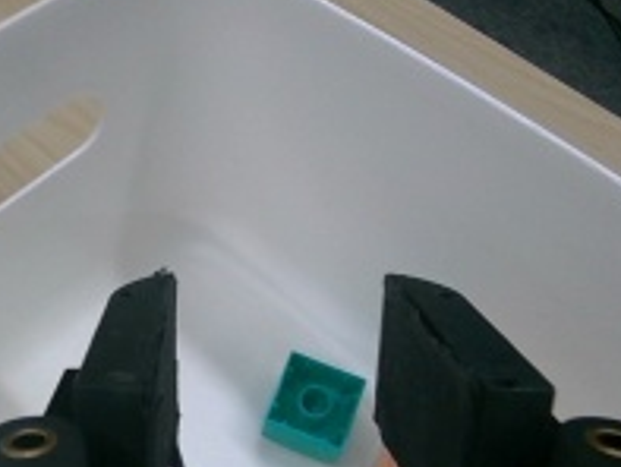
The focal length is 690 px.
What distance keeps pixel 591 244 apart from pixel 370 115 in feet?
0.24

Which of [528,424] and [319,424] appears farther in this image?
[319,424]

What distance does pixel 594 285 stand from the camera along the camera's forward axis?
0.668ft

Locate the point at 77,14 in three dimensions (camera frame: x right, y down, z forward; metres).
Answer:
(-0.070, -0.066, 0.202)

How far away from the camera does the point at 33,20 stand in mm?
192

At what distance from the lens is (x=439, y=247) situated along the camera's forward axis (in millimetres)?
238

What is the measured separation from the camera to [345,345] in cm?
29.8

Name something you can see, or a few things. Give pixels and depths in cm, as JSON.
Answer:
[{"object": "teal brick", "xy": [313, 405], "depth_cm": 27.1}]

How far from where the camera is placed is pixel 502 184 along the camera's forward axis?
0.670 feet

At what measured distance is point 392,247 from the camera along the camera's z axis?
25.4 centimetres

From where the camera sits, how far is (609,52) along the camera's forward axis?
4.924 feet

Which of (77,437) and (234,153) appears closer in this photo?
(77,437)

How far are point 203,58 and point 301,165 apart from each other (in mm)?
52

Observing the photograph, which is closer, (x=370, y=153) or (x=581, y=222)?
(x=581, y=222)

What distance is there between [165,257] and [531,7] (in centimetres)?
143.0

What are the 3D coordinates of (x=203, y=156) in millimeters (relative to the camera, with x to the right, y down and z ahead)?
(-44, -31, 278)

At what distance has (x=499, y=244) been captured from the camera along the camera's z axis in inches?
8.62

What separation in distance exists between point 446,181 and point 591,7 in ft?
5.01
